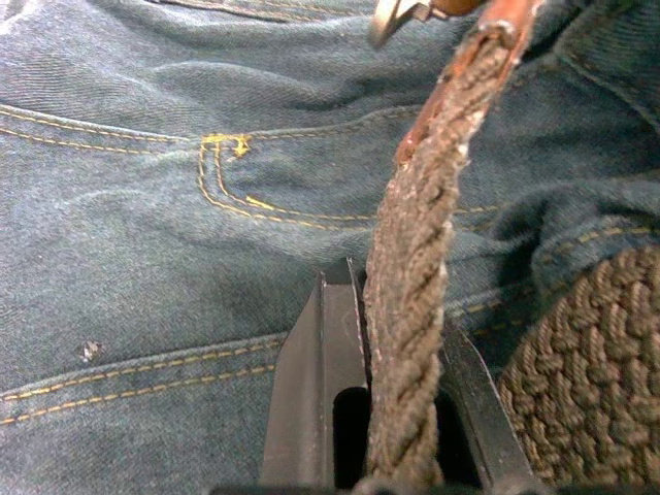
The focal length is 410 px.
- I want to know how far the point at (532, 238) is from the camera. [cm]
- about 9.1 centimeters
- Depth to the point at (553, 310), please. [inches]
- about 2.9 inches
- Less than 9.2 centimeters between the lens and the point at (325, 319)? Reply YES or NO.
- YES
